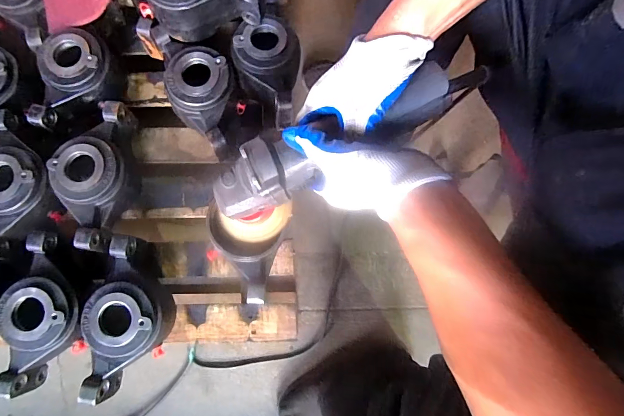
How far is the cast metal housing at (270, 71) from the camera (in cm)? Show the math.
Endpoints: (256, 24), (284, 126)
Actual size ≈ 17.1 cm
Size in the image = √((284 − 256)² + (126 − 24)²) = 106 px
Focal length ≈ 360 px
Depth = focal length × actual size ÷ size in the image = 360 × 17.1 ÷ 106 = 58.1 cm
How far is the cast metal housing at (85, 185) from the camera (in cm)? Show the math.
Endpoints: (104, 101), (100, 252)
Actual size ≈ 23.6 cm
Size in the image = √((104 − 100)² + (252 − 101)²) = 151 px
Depth = focal length × actual size ÷ size in the image = 360 × 23.6 ÷ 151 = 56.3 cm
